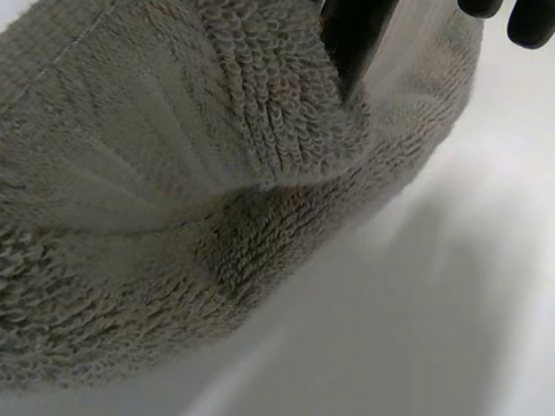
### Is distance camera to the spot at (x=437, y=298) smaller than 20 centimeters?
No.

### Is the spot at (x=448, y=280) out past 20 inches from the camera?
No.

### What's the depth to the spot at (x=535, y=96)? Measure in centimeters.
Approximately 40.3 centimeters.

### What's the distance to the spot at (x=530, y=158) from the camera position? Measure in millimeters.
Approximately 334 millimeters.

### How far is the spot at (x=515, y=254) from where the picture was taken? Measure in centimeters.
Approximately 27.1 centimeters.

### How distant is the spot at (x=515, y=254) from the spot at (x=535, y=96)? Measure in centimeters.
Approximately 19.3 centimeters.

